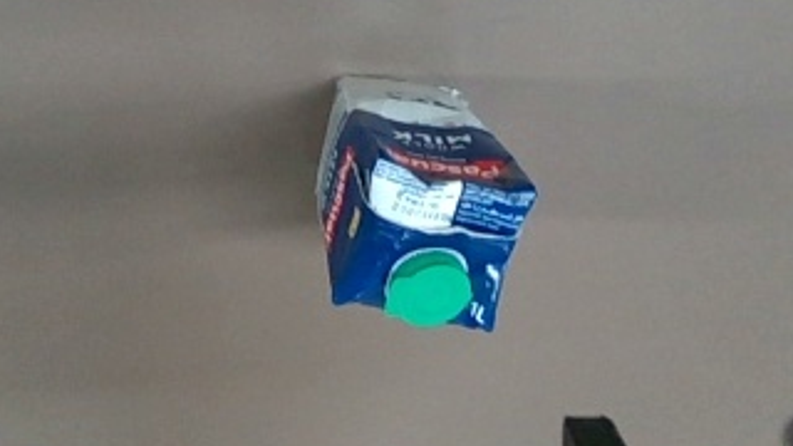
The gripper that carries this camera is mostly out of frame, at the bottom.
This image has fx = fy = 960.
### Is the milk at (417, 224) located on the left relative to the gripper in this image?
No

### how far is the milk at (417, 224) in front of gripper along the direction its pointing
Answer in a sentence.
In the pointing direction, the distance still to close between the jaws and the milk at (417, 224) is 0.202 metres.

